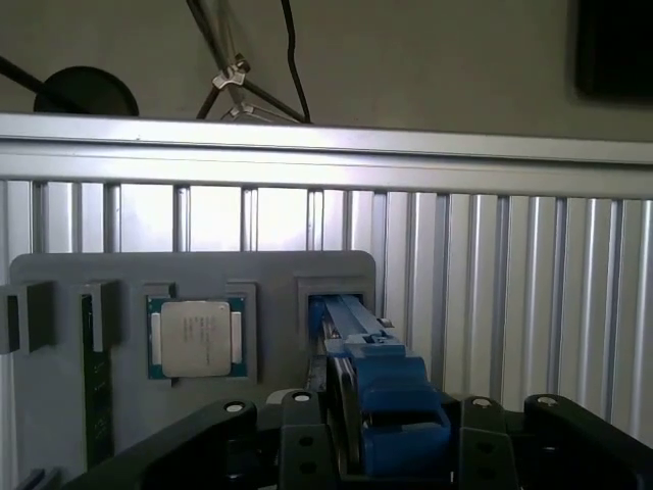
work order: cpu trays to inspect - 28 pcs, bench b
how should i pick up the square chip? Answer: gently, by its edges
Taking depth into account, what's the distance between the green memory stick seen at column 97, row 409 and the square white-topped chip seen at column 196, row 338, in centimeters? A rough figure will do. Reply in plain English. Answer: The 3D distance between the green memory stick seen at column 97, row 409 and the square white-topped chip seen at column 196, row 338 comes to 6 centimetres.
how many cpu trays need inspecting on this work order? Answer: 28 pcs
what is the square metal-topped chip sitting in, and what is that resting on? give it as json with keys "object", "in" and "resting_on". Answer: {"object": "square metal-topped chip", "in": "grey holder", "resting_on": "ridged metal surface"}
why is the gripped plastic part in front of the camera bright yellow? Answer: it's actually blue, not yellow.
